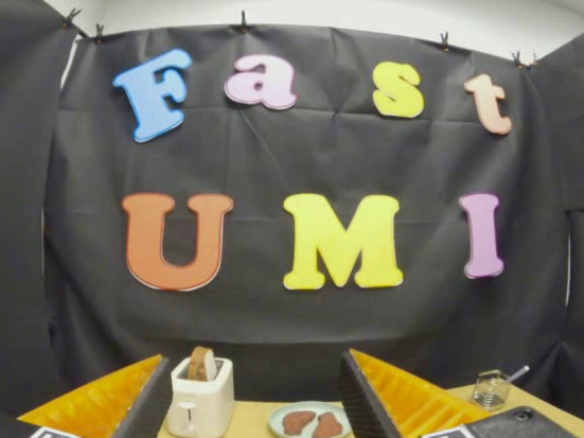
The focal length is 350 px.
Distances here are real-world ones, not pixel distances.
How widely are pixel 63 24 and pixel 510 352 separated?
2111 mm

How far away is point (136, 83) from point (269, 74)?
46.2 centimetres

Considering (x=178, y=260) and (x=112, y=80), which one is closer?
(x=178, y=260)

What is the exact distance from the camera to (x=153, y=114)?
101.1 centimetres

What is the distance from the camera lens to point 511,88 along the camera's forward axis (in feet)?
3.847

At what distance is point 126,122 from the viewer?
3.278 feet

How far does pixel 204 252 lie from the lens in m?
0.928

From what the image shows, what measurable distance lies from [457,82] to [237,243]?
1093mm

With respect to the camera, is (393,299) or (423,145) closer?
(393,299)

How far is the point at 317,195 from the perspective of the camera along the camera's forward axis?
1.008 meters

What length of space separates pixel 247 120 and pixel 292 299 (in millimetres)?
633

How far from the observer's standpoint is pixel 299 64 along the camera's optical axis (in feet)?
3.657

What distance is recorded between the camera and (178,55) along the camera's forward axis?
1.066 m

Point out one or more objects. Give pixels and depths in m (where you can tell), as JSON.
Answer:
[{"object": "white toaster", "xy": [200, 400], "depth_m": 0.579}, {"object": "plate", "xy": [311, 423], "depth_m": 0.680}, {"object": "small clear glass vessel", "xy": [491, 387]}]

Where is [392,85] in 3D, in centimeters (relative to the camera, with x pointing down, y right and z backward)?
(-54.8, 37.2, -113.2)

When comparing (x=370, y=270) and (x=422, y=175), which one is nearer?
(x=370, y=270)

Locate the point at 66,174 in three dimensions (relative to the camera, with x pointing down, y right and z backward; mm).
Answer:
(-161, -673, -880)

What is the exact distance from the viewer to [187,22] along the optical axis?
1.184 m
